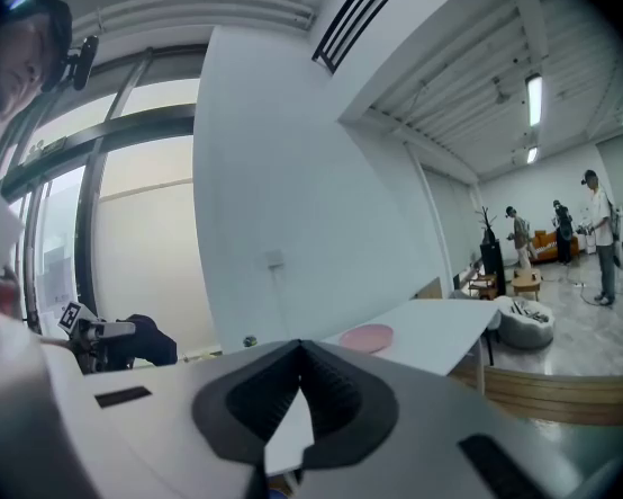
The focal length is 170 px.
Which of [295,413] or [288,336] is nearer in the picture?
[295,413]

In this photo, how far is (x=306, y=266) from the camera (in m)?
0.984

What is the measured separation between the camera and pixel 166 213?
962 millimetres

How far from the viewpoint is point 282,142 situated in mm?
1077

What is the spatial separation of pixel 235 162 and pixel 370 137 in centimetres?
138.5

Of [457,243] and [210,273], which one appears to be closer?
[210,273]

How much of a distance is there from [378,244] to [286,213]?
2.444ft

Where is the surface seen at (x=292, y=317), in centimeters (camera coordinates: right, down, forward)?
(-10.1, 37.4, 89.0)

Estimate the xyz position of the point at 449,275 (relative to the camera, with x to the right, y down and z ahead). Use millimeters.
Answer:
(1668, 296, 1730)

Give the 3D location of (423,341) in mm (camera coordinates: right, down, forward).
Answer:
(456, 366, 564)

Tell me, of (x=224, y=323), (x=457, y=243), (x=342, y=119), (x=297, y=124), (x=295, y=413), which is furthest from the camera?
(x=457, y=243)

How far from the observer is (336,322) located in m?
0.996

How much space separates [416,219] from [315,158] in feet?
3.906

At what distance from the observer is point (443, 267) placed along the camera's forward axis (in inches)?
67.86

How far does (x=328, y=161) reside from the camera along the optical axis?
1.215 meters

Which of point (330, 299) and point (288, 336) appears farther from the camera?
point (330, 299)

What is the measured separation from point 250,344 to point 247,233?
549 millimetres

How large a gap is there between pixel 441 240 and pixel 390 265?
1.058m

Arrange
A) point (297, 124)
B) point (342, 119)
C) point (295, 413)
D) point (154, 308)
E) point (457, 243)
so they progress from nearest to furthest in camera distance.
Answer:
point (295, 413), point (154, 308), point (297, 124), point (342, 119), point (457, 243)

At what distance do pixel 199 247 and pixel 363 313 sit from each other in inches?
42.42

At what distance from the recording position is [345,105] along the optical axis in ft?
3.976

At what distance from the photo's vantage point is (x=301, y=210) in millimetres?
1038

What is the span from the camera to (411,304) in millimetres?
1035
